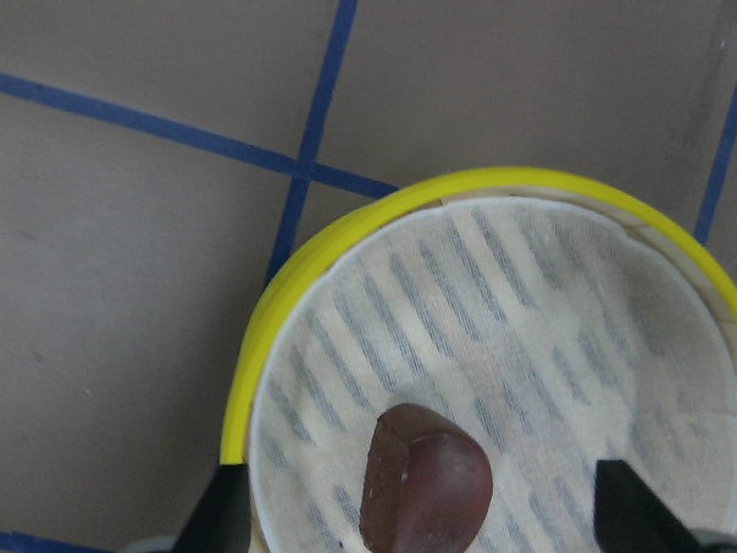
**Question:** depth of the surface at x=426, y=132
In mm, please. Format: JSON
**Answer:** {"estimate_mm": 321}

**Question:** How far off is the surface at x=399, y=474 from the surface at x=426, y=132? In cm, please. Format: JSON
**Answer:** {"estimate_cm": 19.1}

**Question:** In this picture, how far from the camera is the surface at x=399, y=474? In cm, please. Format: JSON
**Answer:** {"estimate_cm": 21.5}

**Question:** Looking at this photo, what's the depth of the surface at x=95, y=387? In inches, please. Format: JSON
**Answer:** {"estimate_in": 12.3}

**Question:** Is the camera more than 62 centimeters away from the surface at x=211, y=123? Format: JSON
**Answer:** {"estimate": false}

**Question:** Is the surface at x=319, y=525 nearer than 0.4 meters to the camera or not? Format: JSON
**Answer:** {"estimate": true}

